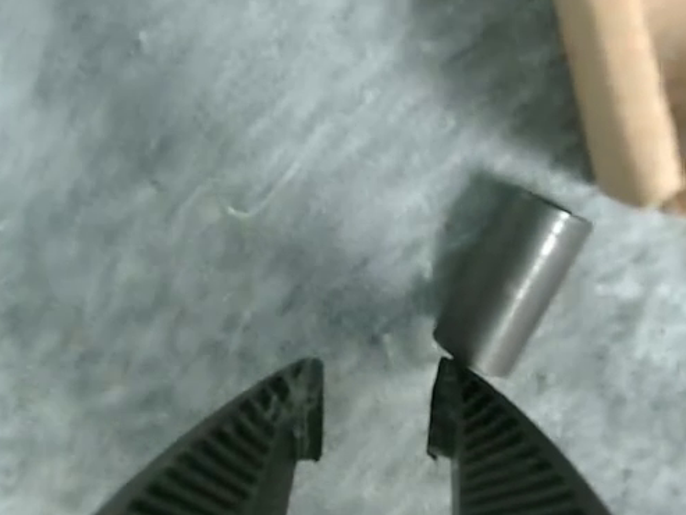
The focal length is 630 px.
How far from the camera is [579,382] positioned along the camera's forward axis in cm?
12.8

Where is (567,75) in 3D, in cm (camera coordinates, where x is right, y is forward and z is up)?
(4.3, 12.0, 3.5)

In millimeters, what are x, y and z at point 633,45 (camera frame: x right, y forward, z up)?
(33, 71, 24)

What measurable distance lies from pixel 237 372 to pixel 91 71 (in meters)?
0.080

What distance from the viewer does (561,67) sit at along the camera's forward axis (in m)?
0.120

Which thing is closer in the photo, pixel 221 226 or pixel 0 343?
pixel 221 226

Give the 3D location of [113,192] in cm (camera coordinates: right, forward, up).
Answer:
(-5.6, 15.6, 1.6)

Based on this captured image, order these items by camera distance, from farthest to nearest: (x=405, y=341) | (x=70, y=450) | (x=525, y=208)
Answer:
(x=70, y=450), (x=405, y=341), (x=525, y=208)

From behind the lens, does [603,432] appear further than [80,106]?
No

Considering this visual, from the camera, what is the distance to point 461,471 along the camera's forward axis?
0.313ft

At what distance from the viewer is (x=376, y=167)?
13.4 centimetres

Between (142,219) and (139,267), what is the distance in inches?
0.48

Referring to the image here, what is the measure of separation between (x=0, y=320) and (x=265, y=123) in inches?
3.70

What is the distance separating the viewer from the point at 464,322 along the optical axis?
0.121m

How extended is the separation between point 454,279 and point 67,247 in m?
0.098

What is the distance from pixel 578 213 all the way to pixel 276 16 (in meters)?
0.076

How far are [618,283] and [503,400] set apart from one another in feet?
0.118

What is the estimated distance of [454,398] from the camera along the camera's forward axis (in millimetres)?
111

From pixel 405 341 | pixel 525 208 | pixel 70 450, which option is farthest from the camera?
pixel 70 450

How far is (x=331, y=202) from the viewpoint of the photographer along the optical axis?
0.455 ft

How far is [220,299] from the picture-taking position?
15.1 centimetres

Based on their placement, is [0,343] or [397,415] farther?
[0,343]

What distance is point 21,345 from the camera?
172mm
